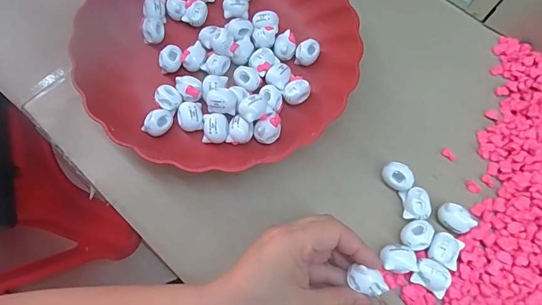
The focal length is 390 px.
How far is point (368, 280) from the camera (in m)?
0.264
